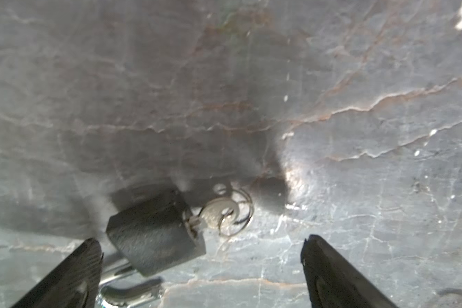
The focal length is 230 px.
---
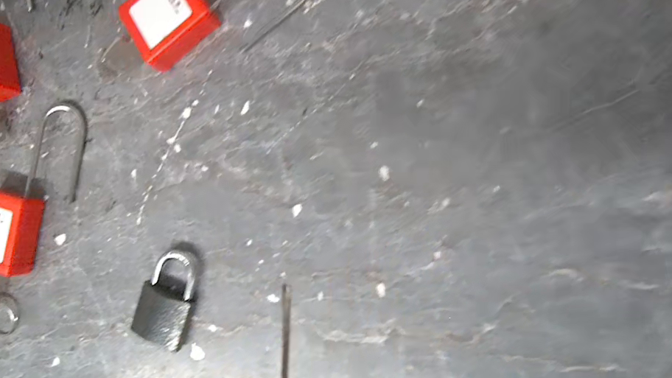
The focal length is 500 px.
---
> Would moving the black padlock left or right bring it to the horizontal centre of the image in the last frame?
Right
